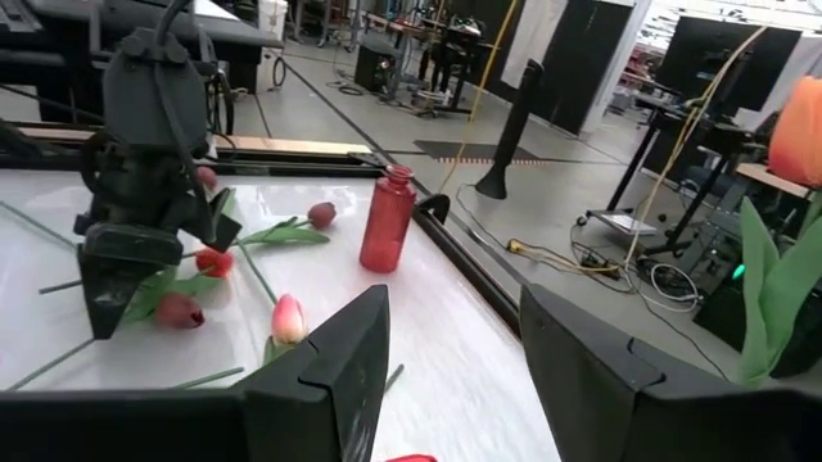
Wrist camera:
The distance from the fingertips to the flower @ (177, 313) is thirteen inches.
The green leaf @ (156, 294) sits fifteen inches from the gripper's fingertips.
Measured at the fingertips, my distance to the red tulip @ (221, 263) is fifteen inches.
